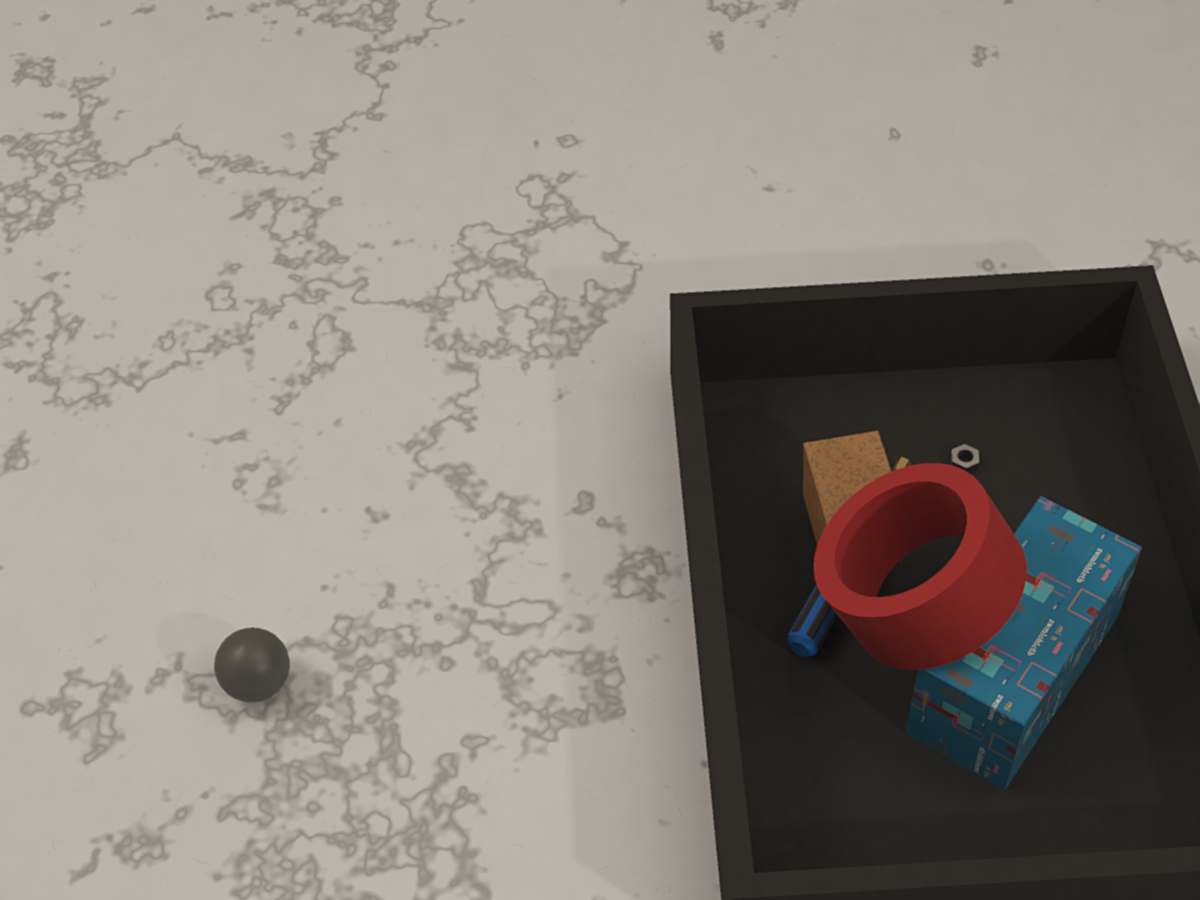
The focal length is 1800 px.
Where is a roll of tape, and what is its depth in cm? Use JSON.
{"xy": [941, 603], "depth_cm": 90.7}
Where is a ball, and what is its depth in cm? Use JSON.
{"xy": [251, 664], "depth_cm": 100.0}
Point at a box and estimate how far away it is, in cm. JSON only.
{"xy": [1031, 650], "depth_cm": 94.8}
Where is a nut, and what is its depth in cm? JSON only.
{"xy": [967, 454], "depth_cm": 111.5}
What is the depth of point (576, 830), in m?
0.974
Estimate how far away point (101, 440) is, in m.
1.154
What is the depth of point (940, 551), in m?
1.076
